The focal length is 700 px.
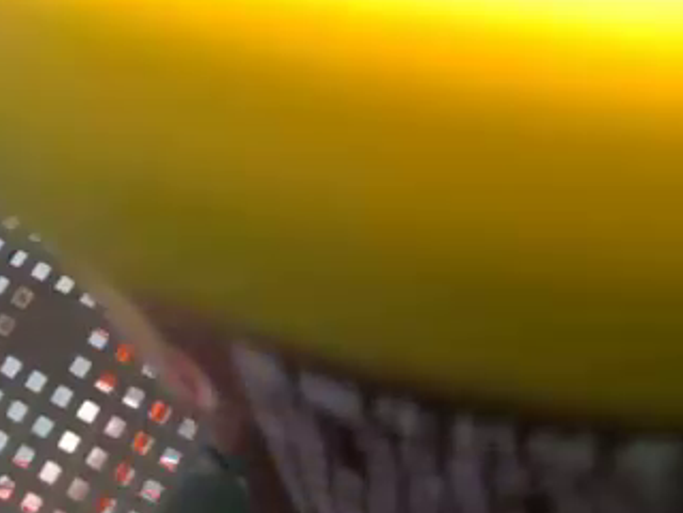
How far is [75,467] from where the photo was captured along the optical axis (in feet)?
0.758

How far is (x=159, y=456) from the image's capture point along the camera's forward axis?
0.751 feet

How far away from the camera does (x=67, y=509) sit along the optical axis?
229 mm

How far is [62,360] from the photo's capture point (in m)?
0.240

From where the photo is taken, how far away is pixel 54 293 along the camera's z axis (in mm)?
246

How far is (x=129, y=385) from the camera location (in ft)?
0.774
